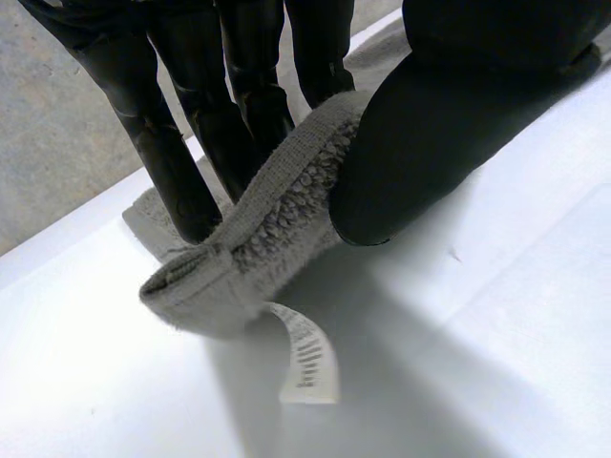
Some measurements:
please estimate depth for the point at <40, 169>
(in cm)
Approx. 52 cm.
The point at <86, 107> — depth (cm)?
Approx. 52 cm.
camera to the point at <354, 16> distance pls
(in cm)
Approx. 65 cm.
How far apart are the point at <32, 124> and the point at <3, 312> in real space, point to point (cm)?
Approx. 28 cm.
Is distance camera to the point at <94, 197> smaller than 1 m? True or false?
True.
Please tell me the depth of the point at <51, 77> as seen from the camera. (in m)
Approx. 0.49 m.
